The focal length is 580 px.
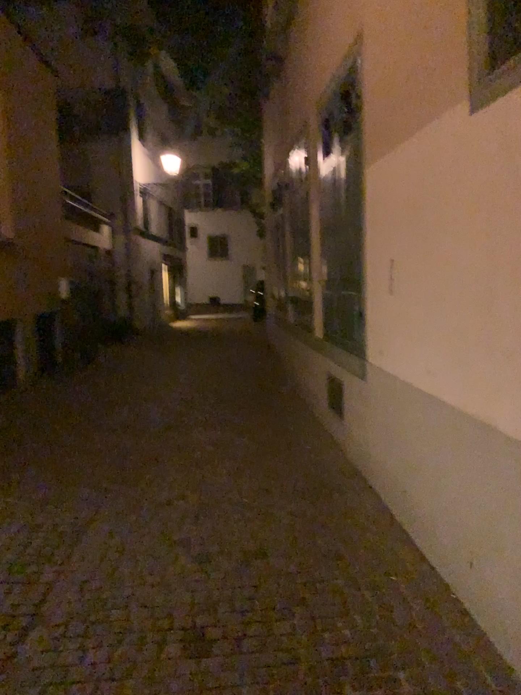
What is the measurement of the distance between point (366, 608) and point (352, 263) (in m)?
2.47

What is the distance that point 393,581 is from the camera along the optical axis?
277 cm

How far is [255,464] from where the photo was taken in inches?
179

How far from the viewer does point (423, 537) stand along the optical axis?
9.69 ft

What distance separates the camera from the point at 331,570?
2.91 metres

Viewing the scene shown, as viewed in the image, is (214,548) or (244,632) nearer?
(244,632)

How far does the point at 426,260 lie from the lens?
8.87 ft

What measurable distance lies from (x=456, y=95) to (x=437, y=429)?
4.71 feet

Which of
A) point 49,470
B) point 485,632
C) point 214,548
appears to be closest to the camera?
point 485,632

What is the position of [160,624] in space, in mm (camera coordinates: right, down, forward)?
(-438, 1254, 2547)

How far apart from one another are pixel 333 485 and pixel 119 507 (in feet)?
4.81

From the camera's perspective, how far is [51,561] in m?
3.15

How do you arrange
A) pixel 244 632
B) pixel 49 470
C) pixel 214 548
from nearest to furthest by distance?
1. pixel 244 632
2. pixel 214 548
3. pixel 49 470

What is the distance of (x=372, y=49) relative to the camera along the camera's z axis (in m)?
3.40

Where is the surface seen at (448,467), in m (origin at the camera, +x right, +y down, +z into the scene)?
(0.83, 0.56, 2.56)

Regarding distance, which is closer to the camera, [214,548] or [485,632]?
[485,632]

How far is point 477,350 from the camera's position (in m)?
2.23

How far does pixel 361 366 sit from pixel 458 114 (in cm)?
233

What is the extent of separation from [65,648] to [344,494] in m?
2.03

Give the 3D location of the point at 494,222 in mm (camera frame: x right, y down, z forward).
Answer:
(837, -418, 2061)

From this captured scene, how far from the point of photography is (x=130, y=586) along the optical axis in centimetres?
287

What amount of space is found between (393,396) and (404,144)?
138 centimetres
